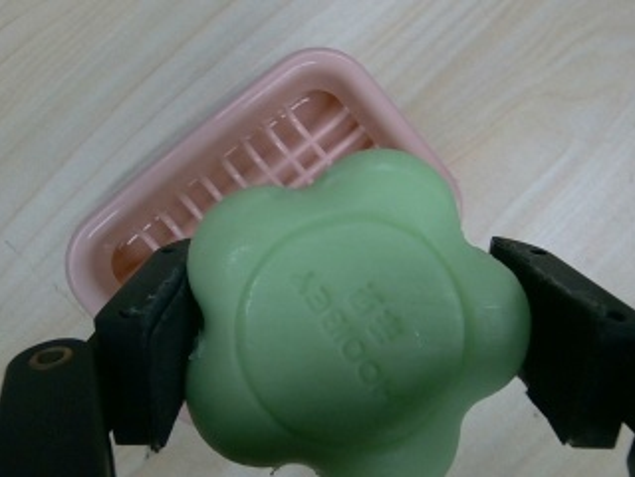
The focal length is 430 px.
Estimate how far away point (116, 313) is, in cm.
6.6
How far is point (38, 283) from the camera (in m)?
0.170
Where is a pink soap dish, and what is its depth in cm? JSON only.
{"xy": [314, 114], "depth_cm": 16.1}
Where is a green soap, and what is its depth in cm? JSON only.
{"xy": [366, 332], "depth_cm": 7.0}
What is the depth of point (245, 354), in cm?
7.1
